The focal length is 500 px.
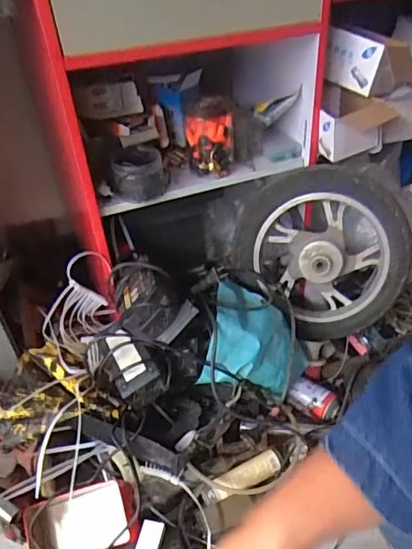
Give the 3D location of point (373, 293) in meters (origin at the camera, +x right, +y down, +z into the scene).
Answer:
(0.342, 0.040, 1.001)

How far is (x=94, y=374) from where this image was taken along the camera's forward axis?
2.943ft

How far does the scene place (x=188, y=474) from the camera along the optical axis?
0.840m

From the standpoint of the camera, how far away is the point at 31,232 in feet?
4.387

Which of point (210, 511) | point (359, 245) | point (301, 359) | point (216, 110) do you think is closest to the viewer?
point (210, 511)

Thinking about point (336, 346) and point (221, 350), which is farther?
point (336, 346)

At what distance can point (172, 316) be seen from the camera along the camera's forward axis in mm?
815

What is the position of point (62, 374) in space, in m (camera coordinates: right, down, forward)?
(-0.244, 0.174, 0.867)

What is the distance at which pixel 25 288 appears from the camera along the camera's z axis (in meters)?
1.182

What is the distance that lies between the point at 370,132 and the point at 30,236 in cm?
85.9

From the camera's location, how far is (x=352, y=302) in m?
1.048

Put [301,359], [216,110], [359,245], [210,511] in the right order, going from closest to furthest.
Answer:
[210,511], [216,110], [301,359], [359,245]

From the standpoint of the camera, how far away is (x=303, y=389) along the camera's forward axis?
3.215ft

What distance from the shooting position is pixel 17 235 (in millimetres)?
1316

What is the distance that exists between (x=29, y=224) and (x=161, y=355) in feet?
2.100

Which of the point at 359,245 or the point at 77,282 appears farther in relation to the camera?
the point at 359,245

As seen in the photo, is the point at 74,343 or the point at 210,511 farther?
the point at 74,343

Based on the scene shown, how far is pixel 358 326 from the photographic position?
1.018m

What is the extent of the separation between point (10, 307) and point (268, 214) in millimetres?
603

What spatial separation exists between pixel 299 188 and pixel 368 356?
0.391m

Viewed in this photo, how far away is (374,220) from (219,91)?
1.402 feet

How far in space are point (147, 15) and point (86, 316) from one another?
486 millimetres

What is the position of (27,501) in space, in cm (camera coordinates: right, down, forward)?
(-29.0, 37.1, 79.9)
